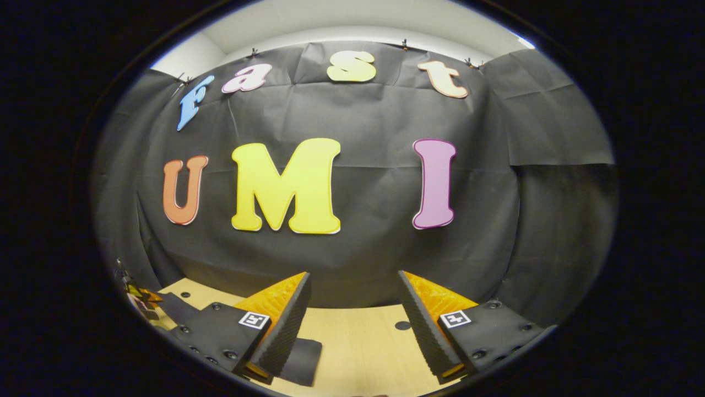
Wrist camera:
The estimated depth of pixel (371, 223) from the camera is 50 cm.
The distance between the lens and pixel (442, 179) is 51 cm.
Straight-line distance, pixel (442, 179) to pixel (399, 328): 57 cm.
The depth at pixel (260, 261) is 48 cm.
Measured from the camera, pixel (387, 196) is 51 cm away.
